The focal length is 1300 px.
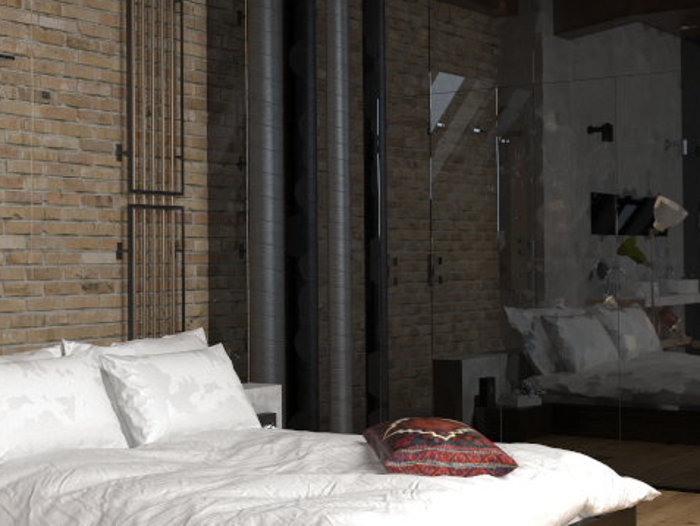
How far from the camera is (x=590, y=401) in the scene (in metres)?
6.49

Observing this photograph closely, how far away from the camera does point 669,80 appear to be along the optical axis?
624cm

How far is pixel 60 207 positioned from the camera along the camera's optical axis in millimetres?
5559

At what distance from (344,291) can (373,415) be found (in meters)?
0.72

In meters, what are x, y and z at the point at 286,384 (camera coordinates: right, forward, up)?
(-0.37, 7.58, -0.70)

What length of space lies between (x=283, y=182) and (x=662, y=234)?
233 cm

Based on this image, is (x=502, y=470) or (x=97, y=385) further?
(x=97, y=385)

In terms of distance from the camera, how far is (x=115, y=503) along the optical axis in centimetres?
402

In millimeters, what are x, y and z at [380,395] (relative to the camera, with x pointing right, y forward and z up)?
(171, 7207, -732)

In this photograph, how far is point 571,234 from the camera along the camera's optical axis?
21.5 feet

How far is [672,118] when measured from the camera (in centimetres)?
623

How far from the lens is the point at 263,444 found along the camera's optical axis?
195 inches

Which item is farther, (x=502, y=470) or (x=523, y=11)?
(x=523, y=11)

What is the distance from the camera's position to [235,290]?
650cm

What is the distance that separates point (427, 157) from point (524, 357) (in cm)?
120

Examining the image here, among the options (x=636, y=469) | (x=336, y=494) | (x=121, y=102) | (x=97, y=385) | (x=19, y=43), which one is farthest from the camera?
(x=636, y=469)

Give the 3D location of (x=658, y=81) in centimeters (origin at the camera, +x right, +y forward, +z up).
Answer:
(149, 627, 88)

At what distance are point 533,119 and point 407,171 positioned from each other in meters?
0.80

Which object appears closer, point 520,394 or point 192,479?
point 192,479

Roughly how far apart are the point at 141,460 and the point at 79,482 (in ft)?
1.09

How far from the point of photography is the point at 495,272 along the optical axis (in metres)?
6.79

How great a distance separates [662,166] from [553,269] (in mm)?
765

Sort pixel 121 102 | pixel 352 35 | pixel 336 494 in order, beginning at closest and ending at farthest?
1. pixel 336 494
2. pixel 121 102
3. pixel 352 35
